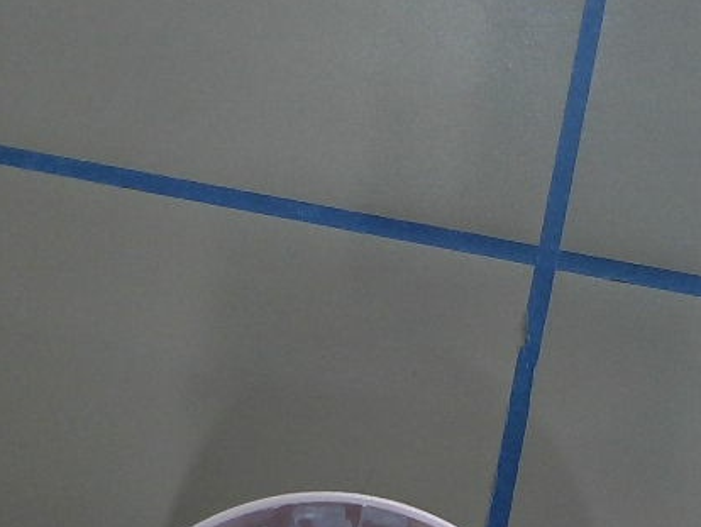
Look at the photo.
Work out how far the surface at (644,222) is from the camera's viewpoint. 372 millimetres
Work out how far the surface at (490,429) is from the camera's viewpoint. 371 millimetres
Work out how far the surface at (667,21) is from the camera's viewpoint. 381 millimetres
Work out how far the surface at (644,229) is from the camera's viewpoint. 371 millimetres
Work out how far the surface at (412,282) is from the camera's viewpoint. 385 millimetres
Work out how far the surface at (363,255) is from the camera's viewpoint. 390 millimetres
